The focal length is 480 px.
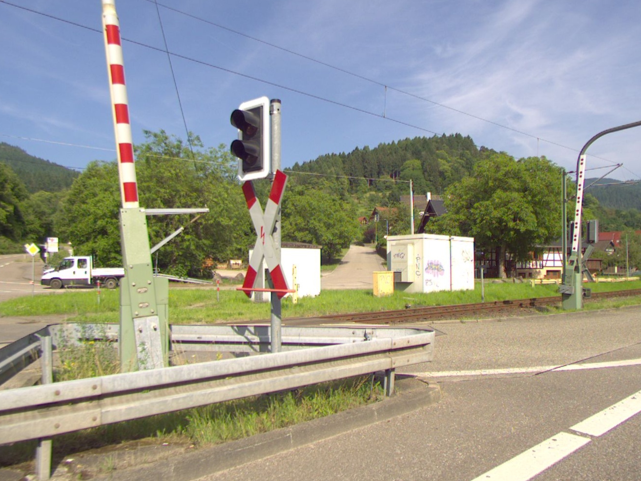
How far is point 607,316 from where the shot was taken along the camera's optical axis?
1394 centimetres

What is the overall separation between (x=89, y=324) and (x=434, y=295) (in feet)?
61.2

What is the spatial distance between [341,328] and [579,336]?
15.6ft

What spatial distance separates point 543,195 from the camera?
43134mm

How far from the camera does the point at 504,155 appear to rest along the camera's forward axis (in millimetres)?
46360

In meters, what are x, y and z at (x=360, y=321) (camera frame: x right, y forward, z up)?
(1.05, 12.80, -2.07)

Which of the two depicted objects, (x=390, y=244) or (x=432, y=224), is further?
(x=432, y=224)

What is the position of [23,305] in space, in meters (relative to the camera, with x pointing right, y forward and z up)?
(-10.42, 16.67, -2.20)

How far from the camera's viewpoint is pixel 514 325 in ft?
37.8

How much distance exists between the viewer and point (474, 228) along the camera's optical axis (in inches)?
1784

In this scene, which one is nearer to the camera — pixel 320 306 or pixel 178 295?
pixel 320 306

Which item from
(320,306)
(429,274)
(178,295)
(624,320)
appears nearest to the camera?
(624,320)

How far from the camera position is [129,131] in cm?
511

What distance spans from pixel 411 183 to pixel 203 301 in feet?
64.5

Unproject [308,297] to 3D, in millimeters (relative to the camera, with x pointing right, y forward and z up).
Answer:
(-508, 20047, -2285)

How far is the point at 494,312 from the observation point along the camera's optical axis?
50.3 feet

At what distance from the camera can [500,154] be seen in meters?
49.6

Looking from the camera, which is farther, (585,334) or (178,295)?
(178,295)

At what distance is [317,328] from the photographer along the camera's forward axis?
418 inches

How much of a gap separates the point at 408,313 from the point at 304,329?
21.4 feet

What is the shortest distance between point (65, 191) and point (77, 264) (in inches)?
1238

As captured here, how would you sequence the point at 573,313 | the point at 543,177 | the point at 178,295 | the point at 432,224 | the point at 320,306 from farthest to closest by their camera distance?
the point at 432,224 → the point at 543,177 → the point at 178,295 → the point at 320,306 → the point at 573,313

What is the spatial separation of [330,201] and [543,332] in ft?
207
